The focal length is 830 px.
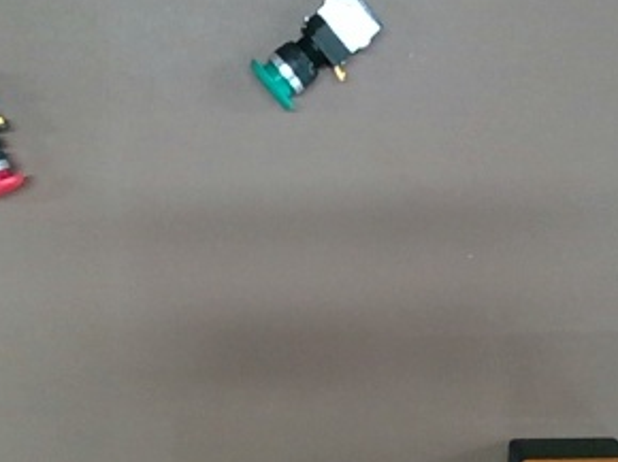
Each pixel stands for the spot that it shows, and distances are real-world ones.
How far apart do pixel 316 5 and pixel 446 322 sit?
0.730ft

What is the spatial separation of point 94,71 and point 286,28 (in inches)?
4.87

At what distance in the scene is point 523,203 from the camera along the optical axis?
0.535m

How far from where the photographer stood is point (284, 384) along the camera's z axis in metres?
0.557

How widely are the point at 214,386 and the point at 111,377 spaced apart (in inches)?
2.71

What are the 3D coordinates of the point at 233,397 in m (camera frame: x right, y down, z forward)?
(-0.051, 0.111, 0.558)

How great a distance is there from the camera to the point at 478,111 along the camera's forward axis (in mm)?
522

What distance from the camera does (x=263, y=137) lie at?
524 millimetres

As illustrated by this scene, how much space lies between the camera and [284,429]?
56.3 cm

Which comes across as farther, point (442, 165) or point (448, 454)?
point (448, 454)

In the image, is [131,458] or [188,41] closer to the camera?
[188,41]

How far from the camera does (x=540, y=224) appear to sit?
0.538 m

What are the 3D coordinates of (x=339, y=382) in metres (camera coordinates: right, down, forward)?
(0.020, 0.101, 0.557)

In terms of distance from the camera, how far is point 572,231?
1.768 ft

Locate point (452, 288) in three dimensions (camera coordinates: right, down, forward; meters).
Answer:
(0.094, 0.037, 0.546)

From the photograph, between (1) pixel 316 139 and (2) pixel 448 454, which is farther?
(2) pixel 448 454

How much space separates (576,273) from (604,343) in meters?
0.053

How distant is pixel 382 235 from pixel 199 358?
0.147 metres

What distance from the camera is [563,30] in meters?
0.513

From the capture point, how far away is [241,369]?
1.819 feet
